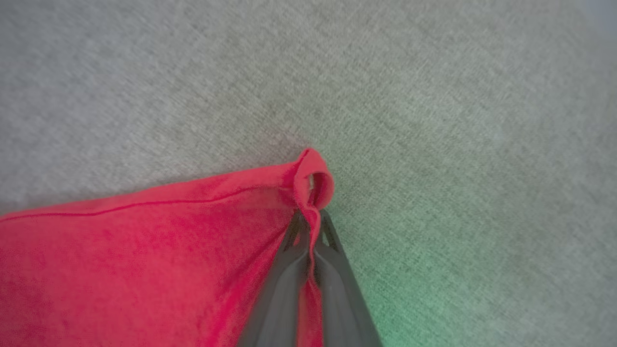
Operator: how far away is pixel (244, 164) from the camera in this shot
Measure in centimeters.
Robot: 9.1 cm.
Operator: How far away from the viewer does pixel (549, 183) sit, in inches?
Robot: 3.9 in.
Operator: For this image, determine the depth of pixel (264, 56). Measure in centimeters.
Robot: 8.8 cm.
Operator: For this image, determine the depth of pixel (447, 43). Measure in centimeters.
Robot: 9.3 cm.
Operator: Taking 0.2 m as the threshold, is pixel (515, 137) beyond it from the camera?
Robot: Nope.
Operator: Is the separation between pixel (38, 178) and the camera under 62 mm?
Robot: Nope.
